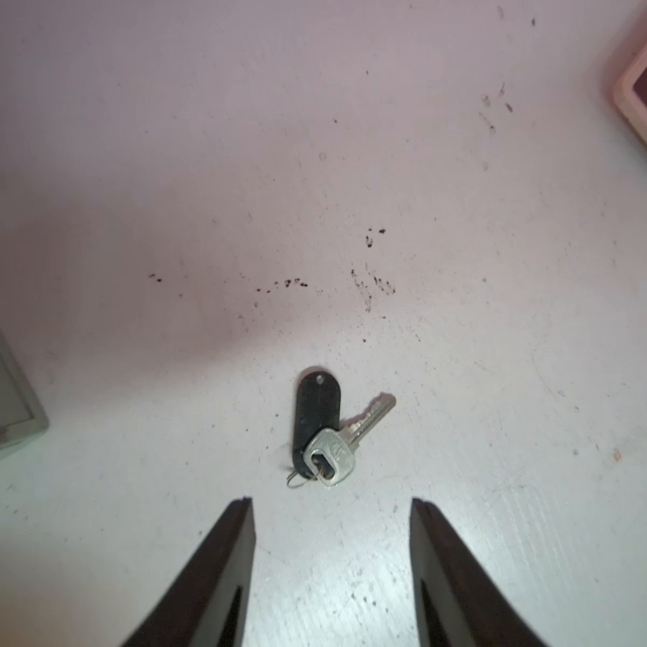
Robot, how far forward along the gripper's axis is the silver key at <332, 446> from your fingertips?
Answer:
7.0 centimeters forward.
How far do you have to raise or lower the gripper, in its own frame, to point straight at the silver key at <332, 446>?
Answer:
4.5 centimeters down.
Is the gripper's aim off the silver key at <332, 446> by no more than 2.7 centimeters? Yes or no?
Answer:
no
